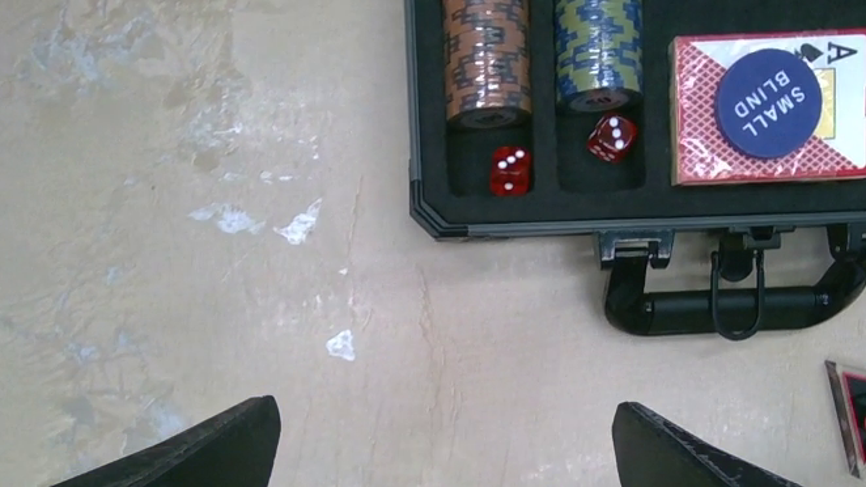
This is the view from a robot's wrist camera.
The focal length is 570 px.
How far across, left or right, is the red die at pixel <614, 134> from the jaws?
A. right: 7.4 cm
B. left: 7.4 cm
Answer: A.
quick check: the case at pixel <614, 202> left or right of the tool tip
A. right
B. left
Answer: A.
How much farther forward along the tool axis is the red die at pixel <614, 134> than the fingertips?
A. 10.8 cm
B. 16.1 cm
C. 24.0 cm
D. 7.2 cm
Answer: B.
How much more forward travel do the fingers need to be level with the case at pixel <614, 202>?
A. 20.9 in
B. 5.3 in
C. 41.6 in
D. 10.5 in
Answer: B.
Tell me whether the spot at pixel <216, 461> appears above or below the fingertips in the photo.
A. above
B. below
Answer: B.
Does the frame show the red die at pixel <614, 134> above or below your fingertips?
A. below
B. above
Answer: B.
